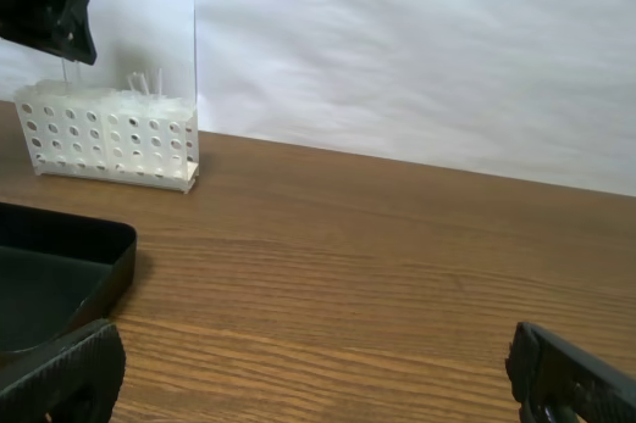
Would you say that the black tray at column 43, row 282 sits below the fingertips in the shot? no
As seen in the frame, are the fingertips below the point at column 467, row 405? no
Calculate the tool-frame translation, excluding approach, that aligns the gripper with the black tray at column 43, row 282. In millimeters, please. left 224 millimeters, then down 121 millimeters
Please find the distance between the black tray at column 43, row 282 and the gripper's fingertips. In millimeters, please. 314 millimeters
